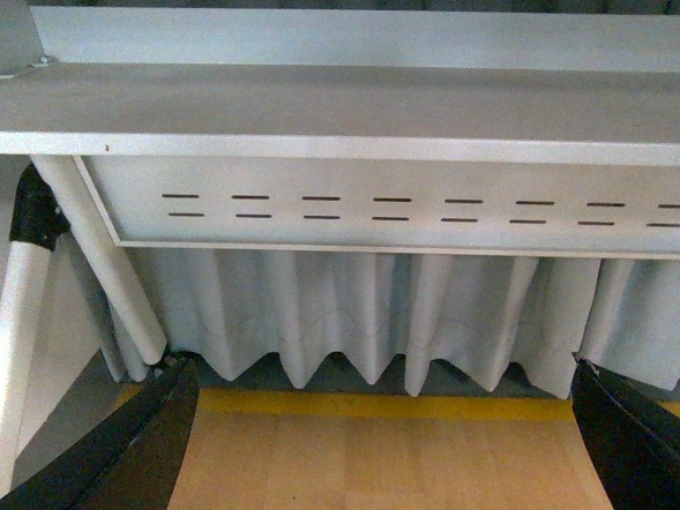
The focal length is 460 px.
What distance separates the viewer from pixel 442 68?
0.566 metres

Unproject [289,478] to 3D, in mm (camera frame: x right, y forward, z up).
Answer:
(-78, 695, -343)

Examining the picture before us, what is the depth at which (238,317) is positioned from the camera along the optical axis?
2.546ft

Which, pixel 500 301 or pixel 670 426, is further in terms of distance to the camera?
pixel 500 301

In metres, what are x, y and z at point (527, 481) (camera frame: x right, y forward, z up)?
(0.286, 0.694, -0.347)

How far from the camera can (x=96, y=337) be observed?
749 mm

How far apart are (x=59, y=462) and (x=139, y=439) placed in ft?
0.037

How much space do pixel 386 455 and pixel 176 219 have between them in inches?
19.13

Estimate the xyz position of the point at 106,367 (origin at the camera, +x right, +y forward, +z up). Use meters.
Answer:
(-0.390, 0.757, -0.188)

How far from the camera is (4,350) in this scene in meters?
0.480

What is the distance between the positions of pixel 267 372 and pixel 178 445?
31.53 inches

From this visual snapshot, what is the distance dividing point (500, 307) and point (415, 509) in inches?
12.84

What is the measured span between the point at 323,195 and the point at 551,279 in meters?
0.404

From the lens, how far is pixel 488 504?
2.178 feet

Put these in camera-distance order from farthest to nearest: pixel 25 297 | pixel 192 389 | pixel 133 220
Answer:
pixel 133 220
pixel 25 297
pixel 192 389

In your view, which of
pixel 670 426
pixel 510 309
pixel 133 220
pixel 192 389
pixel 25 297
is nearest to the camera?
pixel 670 426

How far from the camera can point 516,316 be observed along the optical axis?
71.7 centimetres

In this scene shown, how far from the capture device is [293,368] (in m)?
0.800

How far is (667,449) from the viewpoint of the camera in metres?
0.072

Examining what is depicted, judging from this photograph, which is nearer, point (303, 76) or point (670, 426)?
point (670, 426)

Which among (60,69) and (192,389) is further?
(60,69)

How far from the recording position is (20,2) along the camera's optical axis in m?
0.511

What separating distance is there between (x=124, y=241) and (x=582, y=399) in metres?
0.568
